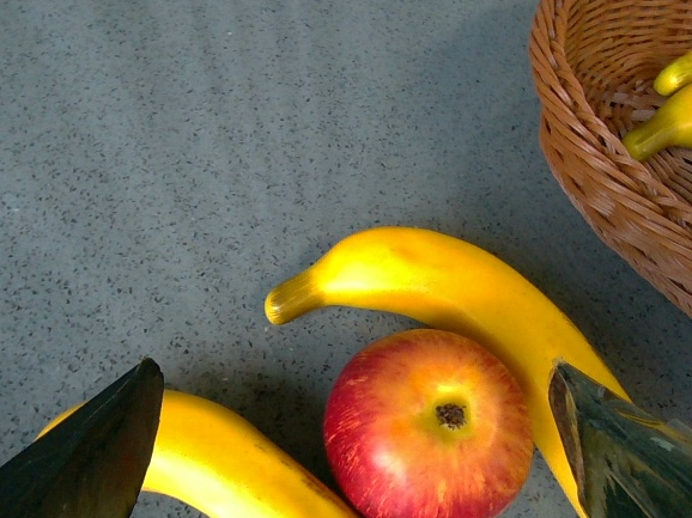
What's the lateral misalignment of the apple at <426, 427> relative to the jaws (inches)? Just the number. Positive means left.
-1.1

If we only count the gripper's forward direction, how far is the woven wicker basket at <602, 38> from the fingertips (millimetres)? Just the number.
241

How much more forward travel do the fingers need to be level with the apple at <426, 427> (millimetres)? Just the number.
29

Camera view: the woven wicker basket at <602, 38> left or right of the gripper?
right

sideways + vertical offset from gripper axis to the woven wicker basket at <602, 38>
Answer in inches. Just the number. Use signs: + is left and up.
-6.7, 2.0

